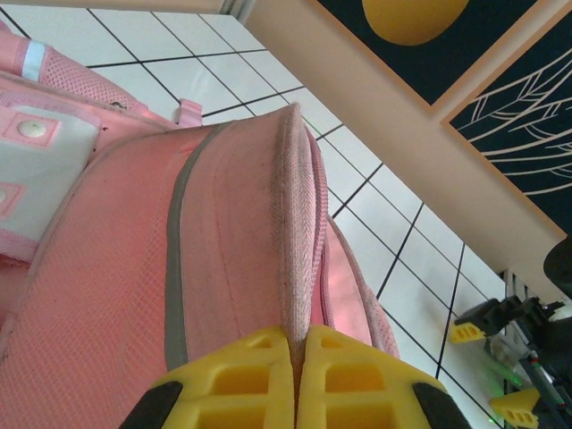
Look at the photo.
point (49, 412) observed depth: 15.2 cm
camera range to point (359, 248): 44.3 cm
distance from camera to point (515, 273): 65.4 cm
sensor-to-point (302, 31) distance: 66.6 cm
